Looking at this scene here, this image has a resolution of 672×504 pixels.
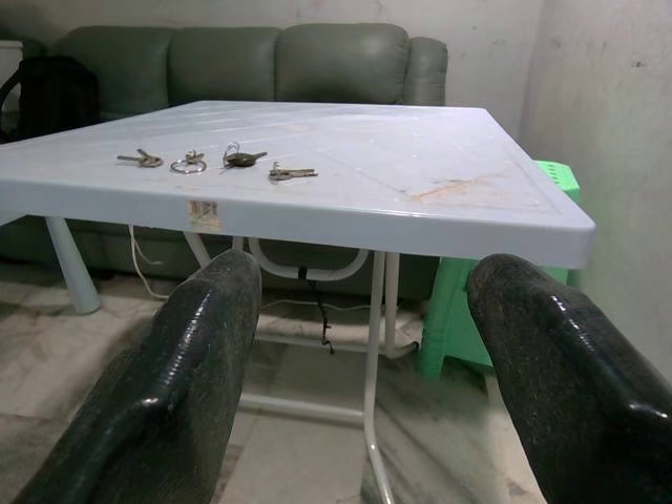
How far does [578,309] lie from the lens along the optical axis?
0.069 meters

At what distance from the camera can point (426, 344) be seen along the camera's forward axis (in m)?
1.139

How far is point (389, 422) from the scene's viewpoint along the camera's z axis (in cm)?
104.3

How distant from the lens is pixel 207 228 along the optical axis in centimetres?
43.0

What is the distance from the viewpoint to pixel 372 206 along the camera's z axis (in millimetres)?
406

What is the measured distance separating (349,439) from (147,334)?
1.030m

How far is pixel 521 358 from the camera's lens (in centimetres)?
7.8

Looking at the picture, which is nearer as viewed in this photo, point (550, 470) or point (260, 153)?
point (550, 470)

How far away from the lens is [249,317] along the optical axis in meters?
0.090

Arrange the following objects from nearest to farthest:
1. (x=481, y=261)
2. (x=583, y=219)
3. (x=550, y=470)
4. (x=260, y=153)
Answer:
(x=550, y=470), (x=481, y=261), (x=583, y=219), (x=260, y=153)

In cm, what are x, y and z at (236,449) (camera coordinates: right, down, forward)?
(-22.9, 46.2, 96.9)

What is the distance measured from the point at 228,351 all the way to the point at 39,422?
1.270 m

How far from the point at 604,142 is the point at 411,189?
33.51 inches

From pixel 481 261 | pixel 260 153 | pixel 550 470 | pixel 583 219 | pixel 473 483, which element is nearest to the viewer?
pixel 550 470

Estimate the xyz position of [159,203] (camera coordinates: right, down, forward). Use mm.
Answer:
(-181, -45, 433)

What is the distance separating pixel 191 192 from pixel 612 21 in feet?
3.801

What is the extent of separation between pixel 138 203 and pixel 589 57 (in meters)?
1.261

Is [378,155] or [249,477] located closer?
[378,155]

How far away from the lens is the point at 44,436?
39.49 inches

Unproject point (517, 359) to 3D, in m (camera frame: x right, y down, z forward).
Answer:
(0.034, 0.021, 0.079)

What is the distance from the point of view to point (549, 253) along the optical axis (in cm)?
37.6

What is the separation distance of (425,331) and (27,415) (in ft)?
3.367

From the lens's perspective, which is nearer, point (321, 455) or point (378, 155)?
point (378, 155)
